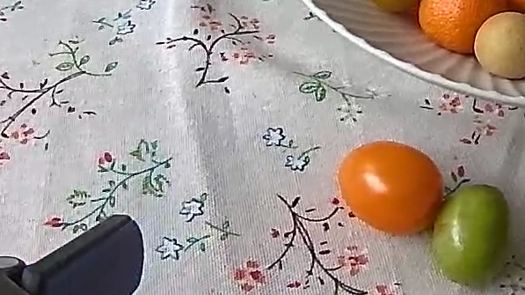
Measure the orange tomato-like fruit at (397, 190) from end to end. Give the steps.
Physical size ≈ 3.7 cm
Edge pixels: (341, 162), (438, 210)
Size in the image = √((438 − 341)² + (210 − 162)²) = 108 px
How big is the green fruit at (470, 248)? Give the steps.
Physical size ≈ 3.4 cm
Edge pixels: (470, 184), (470, 286)
Size in the image = 286 − 184 = 102 px
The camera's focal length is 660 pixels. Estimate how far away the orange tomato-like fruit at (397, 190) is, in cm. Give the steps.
Distance = focal length × physical size ÷ size in the image = 660 × 3.7 ÷ 108 = 22.6 cm
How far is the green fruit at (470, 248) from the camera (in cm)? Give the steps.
Distance = focal length × physical size ÷ size in the image = 660 × 3.4 ÷ 102 = 22.0 cm
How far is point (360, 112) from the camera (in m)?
0.263
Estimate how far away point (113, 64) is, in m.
0.273
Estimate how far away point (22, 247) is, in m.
0.203
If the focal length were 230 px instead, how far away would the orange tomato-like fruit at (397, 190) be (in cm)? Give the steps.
Distance = focal length × physical size ÷ size in the image = 230 × 3.7 ÷ 108 = 7.9 cm
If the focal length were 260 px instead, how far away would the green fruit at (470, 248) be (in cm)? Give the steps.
Distance = focal length × physical size ÷ size in the image = 260 × 3.4 ÷ 102 = 8.7 cm
